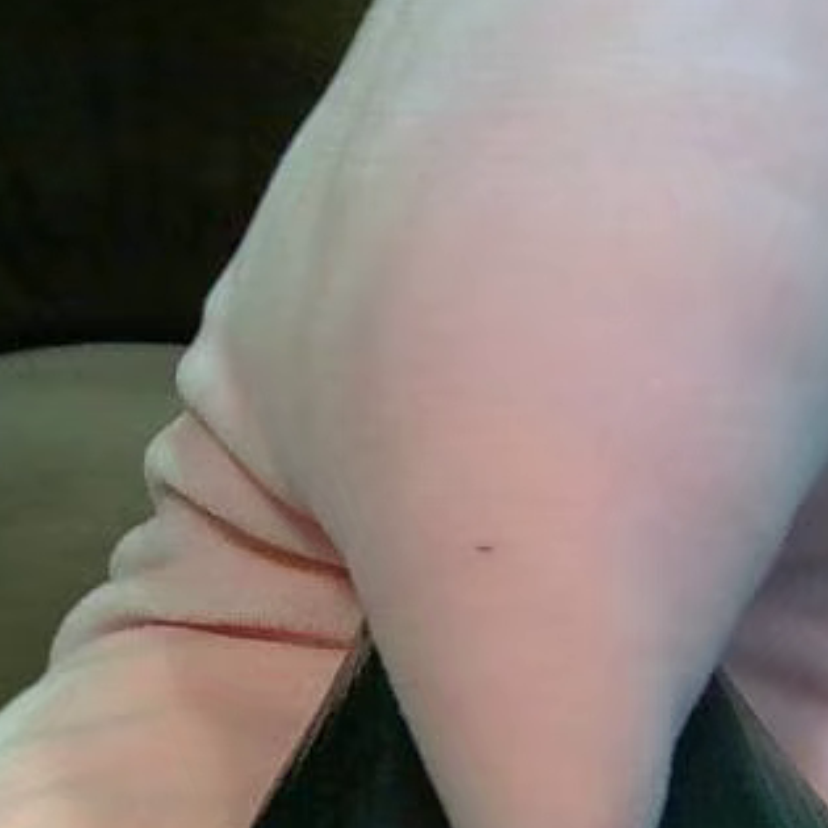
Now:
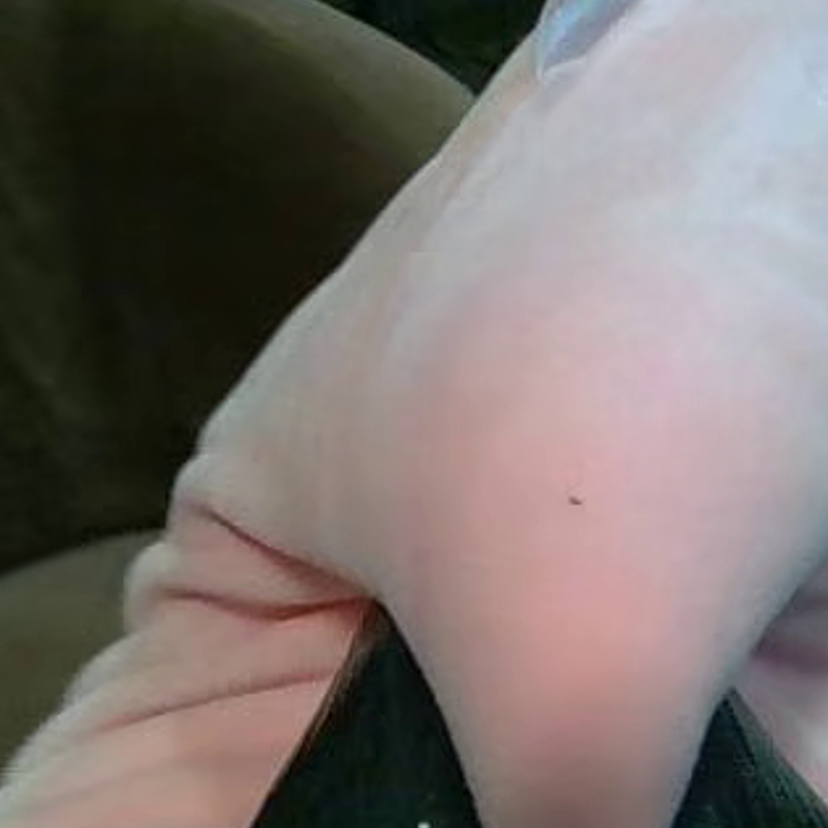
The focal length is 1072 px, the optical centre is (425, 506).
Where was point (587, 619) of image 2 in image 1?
moved
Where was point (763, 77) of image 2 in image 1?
out of view
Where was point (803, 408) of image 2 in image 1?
moved
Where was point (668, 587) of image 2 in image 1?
moved
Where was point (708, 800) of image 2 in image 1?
on the gripper
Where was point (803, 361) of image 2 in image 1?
moved
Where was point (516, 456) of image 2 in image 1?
moved
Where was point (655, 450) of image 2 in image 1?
moved
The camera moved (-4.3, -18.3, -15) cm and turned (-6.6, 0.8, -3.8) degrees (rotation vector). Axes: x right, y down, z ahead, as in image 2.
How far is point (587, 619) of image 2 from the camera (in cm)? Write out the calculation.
Same point in image 1: it moved, so can't triangulate
Depth ~ 6.4 cm
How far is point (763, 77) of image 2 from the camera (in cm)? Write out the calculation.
Same point in image 1: out of view, so can't triangulate
Depth ~ 10.9 cm
